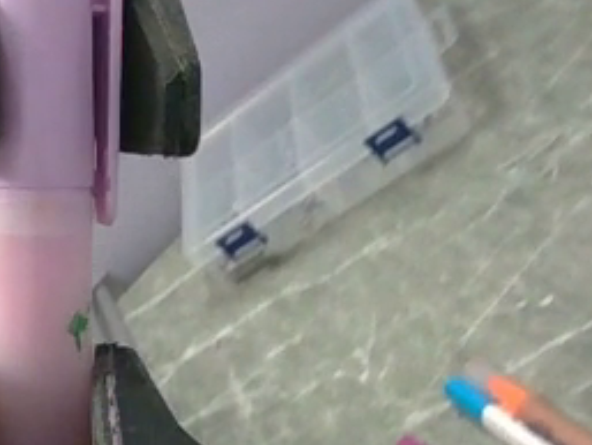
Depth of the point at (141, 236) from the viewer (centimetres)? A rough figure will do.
Depth: 80 centimetres.
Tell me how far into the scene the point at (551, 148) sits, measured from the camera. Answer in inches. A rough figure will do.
23 inches.
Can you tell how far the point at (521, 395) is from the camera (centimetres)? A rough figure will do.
It's 49 centimetres away.
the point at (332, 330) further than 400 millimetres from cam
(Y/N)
Y
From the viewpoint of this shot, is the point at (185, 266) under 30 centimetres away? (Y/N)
N
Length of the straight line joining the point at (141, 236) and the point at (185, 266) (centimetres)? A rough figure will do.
Straight line: 6 centimetres.
